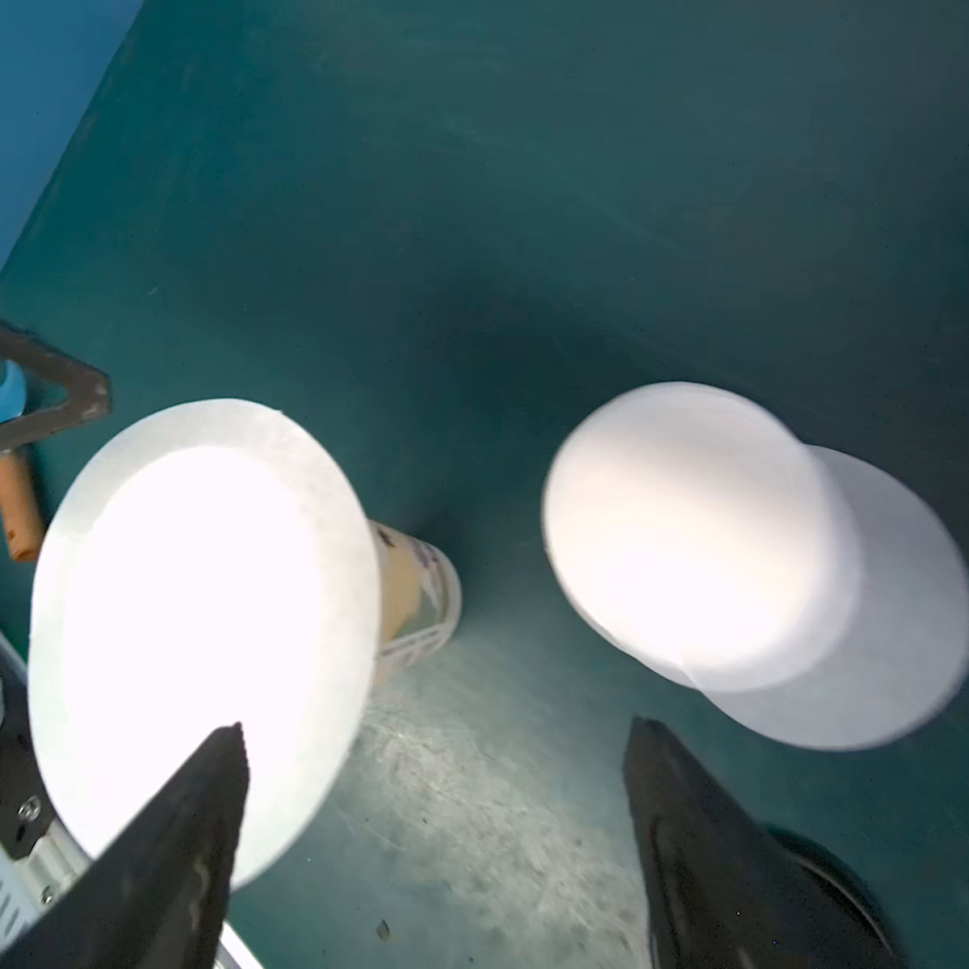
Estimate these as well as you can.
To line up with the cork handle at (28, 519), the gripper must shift left.
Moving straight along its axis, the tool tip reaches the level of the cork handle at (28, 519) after 29.2 centimeters.
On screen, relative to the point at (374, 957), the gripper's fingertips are higher.
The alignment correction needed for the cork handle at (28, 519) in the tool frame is 30.7 centimeters left and 13.4 centimeters down.
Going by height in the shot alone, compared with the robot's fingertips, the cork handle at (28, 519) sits higher.
